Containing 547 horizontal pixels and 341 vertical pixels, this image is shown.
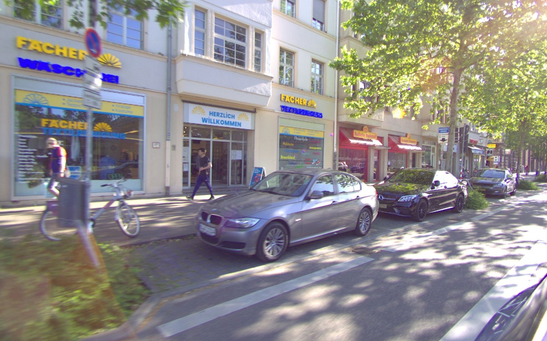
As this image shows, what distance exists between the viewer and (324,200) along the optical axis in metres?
5.52

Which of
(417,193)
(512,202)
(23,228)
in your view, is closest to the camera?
(23,228)

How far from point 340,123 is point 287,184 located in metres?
11.6

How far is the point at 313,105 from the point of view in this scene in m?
15.8

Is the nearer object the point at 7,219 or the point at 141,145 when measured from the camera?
the point at 7,219

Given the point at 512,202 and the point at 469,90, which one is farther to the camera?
the point at 469,90

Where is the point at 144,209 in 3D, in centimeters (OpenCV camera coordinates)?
(-353, 103, 804)

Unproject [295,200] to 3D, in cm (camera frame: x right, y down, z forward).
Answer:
(38, 50, 507)

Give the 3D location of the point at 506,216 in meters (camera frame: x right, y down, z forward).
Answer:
(7.23, 1.38, 9.23)

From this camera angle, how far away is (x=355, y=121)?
17.8 metres

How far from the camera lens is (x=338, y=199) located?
579cm

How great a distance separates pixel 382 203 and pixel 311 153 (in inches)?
308

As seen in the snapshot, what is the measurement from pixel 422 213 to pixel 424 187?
2.43 ft

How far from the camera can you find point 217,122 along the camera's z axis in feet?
39.8

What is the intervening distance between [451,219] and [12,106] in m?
12.8

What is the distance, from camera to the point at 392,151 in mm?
24937

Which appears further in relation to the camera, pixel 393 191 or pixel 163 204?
pixel 163 204

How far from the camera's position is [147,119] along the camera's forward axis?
34.0 feet

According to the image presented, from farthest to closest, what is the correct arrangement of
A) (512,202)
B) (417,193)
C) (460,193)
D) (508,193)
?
(508,193) > (512,202) > (460,193) > (417,193)

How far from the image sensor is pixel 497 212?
1004cm

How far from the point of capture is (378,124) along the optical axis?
19.3 meters

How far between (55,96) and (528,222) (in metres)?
13.8

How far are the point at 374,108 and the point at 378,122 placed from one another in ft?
14.4
